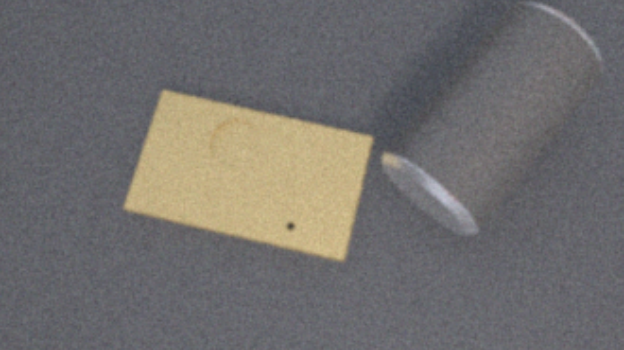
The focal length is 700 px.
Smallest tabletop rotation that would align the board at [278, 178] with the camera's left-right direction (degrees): 14
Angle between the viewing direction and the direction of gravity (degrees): 13
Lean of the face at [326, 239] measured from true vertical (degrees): 90
